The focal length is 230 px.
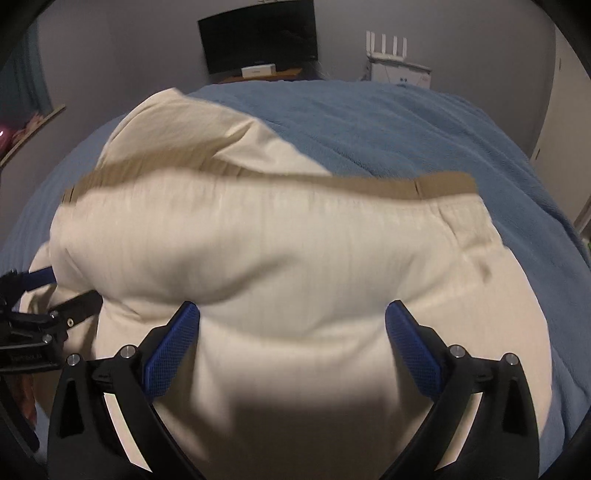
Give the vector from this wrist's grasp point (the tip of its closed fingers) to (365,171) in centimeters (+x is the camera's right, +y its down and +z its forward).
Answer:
(8.6, -12.1, 12.7)

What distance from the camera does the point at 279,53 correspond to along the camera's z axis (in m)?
0.999

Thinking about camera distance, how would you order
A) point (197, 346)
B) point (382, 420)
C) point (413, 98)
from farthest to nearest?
point (413, 98)
point (197, 346)
point (382, 420)

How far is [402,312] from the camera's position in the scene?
9.4 cm

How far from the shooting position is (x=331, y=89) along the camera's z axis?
1.631 feet

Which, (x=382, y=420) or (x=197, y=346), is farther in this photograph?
(x=197, y=346)

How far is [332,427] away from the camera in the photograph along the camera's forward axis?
0.264 ft

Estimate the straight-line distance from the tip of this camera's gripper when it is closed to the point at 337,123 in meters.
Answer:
0.328

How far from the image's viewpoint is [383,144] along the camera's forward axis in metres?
0.292

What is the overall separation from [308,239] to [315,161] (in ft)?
0.636

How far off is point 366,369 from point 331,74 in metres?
1.494

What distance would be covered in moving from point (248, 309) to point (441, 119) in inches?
18.63

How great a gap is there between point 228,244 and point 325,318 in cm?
6.3

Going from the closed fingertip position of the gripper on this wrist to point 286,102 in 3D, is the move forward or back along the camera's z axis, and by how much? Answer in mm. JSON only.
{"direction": "forward", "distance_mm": 310}

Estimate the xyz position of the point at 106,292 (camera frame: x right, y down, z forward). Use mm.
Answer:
(-126, 35, 111)

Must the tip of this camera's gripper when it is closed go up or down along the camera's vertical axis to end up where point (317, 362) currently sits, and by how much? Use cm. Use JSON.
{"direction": "down", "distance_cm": 2.4}

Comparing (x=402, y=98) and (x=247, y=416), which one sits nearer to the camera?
(x=247, y=416)

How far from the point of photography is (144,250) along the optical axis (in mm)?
108

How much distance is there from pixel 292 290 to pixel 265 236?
1.17 inches

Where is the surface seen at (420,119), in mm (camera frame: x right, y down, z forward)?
(245, -236, 344)

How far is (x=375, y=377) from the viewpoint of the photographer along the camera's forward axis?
93mm

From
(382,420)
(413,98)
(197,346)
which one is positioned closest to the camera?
(382,420)

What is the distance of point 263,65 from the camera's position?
99.9 centimetres

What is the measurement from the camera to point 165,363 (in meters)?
0.067

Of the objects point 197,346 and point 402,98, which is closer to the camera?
point 197,346

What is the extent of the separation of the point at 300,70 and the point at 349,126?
1069 millimetres

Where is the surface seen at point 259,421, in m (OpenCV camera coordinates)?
(-0.016, 0.087, 0.083)
